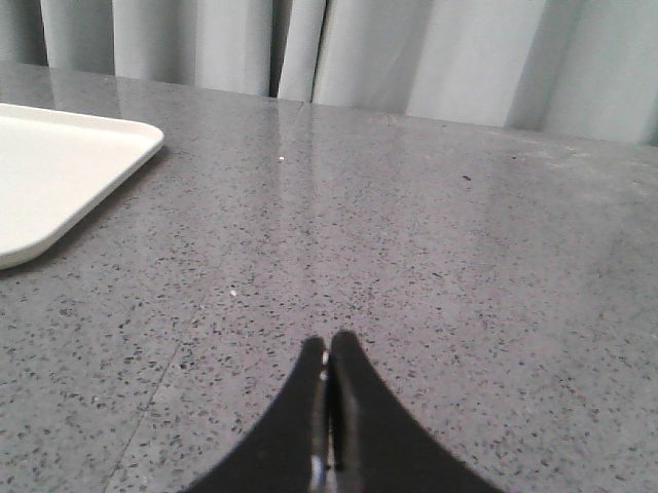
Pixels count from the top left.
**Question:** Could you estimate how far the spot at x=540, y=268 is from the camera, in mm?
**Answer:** approximately 320 mm

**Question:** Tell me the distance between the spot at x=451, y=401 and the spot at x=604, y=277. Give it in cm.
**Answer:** approximately 16.7 cm

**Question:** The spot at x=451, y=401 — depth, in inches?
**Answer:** approximately 8.3 in

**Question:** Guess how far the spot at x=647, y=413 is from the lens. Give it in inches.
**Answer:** approximately 8.6 in

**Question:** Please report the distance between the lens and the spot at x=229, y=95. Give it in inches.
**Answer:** approximately 23.6 in

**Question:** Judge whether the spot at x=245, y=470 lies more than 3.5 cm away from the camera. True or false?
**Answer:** true

